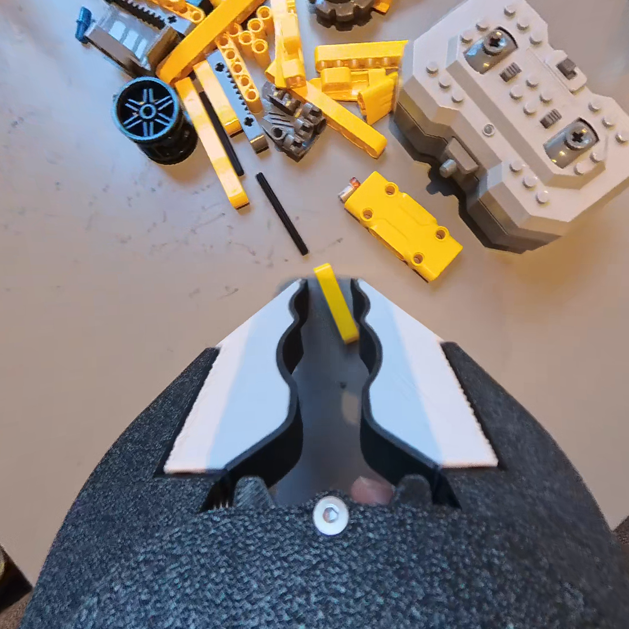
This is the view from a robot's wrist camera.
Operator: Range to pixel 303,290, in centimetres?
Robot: 12.8 cm
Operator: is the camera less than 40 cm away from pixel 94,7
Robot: yes
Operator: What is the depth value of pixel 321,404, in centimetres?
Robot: 15.1 cm
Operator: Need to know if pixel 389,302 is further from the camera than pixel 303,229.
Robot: no
